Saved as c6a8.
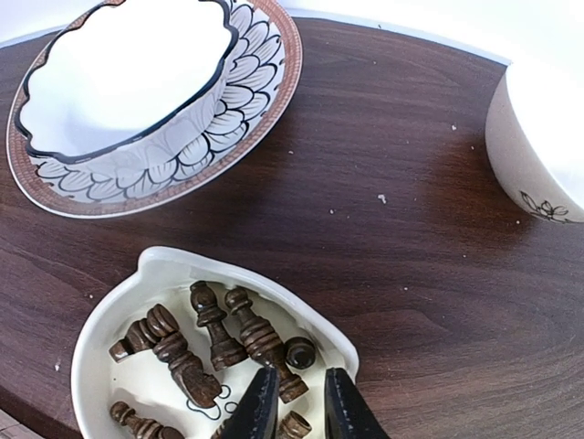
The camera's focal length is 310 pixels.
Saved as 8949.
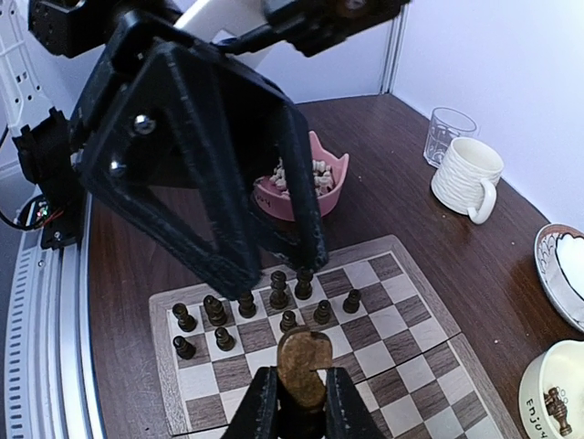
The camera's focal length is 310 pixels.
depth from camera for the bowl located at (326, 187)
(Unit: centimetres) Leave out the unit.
41.6
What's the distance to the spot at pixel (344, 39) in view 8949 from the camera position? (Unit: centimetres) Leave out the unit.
11.4
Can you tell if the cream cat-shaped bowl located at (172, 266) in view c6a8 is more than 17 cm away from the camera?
No.
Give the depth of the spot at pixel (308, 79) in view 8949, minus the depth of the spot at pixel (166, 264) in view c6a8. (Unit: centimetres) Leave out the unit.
56.6
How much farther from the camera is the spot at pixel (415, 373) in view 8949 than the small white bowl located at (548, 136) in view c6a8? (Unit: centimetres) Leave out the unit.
6.4
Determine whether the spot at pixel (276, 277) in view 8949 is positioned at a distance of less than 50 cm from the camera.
Yes.
